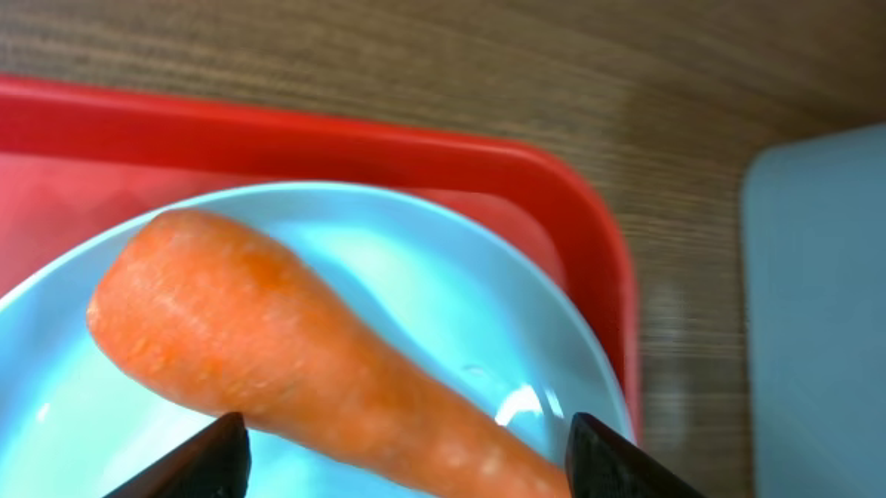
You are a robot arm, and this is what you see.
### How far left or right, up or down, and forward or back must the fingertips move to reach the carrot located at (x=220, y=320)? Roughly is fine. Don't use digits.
three centimetres to the left / two centimetres up / one centimetre forward

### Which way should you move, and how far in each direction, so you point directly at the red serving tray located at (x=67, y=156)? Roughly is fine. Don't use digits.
eight centimetres to the left / five centimetres up

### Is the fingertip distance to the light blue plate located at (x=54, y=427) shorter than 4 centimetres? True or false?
false

